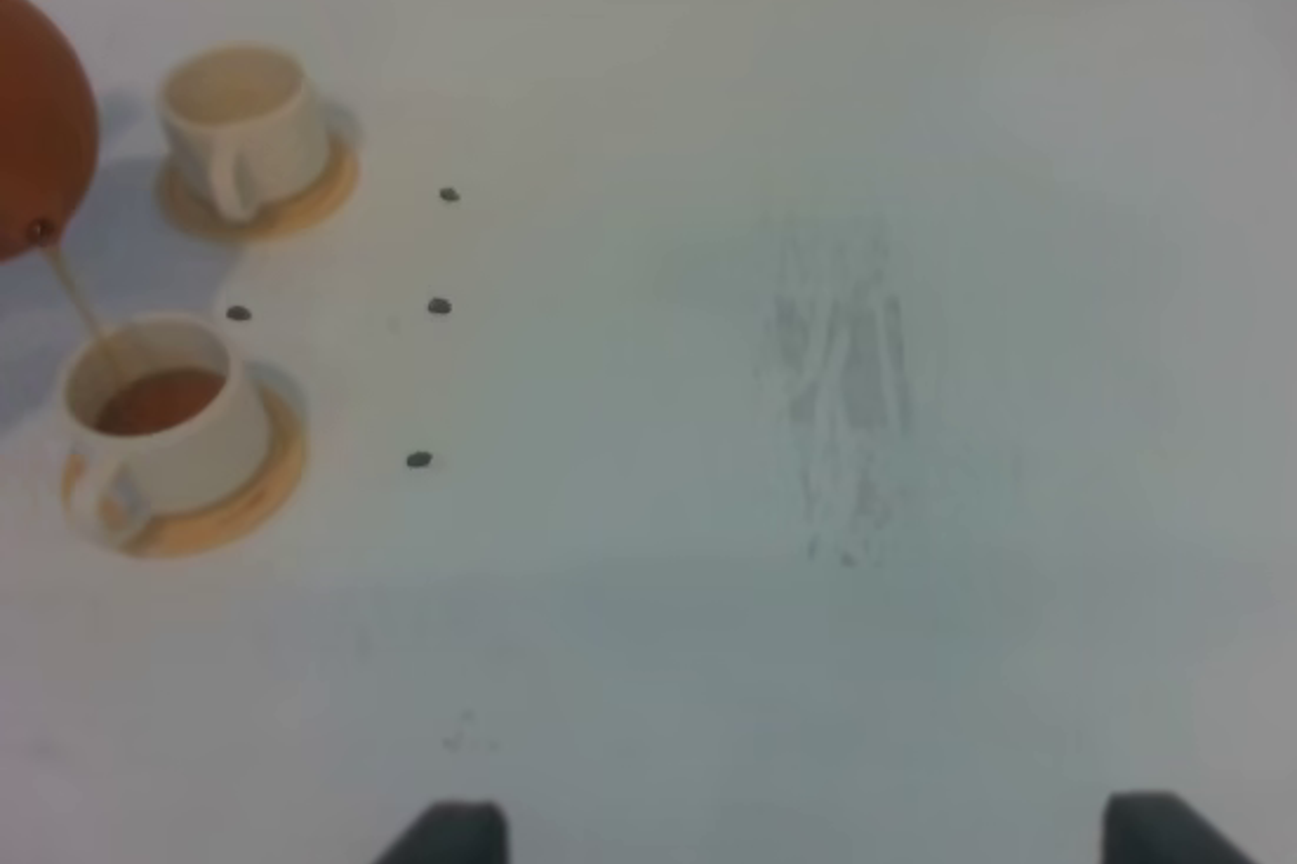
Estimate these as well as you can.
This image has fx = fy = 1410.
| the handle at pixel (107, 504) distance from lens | 42 centimetres. |
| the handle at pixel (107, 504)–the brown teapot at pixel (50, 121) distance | 11 centimetres. |
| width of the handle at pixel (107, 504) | 2 centimetres. |
